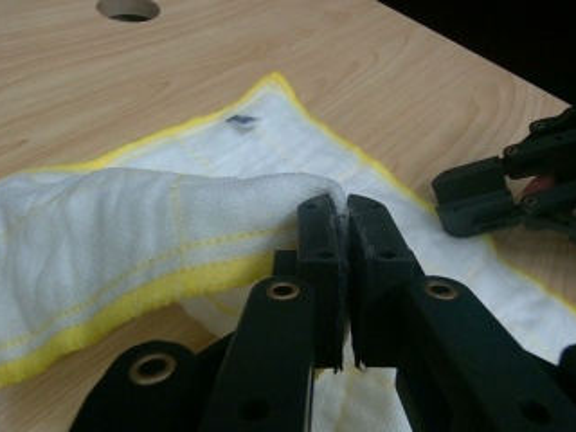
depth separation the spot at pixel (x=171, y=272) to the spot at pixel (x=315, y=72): 203 millimeters
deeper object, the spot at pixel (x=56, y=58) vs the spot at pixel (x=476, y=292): The spot at pixel (x=56, y=58)
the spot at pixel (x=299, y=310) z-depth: 68 millimeters
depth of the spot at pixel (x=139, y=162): 224 millimeters
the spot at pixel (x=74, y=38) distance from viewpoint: 293 millimeters
